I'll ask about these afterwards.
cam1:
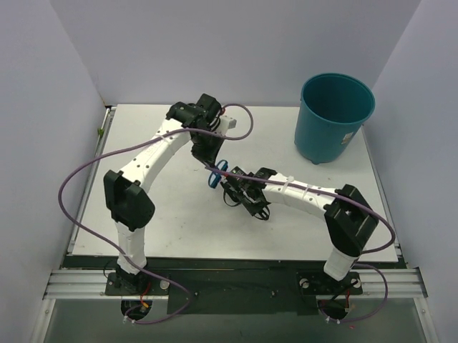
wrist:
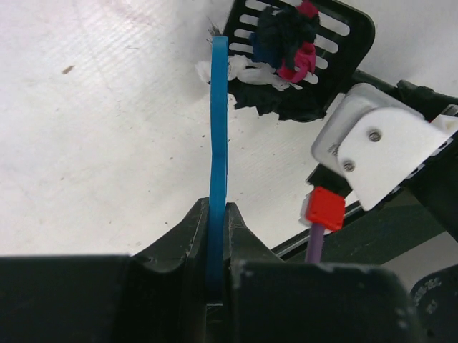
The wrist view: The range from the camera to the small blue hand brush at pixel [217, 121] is 13.6 cm.
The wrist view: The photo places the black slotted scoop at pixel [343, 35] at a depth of 23.4 cm.
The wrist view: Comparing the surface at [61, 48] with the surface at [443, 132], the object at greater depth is the surface at [61, 48].
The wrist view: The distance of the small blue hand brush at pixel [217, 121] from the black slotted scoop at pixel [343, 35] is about 16.8 cm.
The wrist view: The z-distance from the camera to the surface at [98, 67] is 26.4 cm.
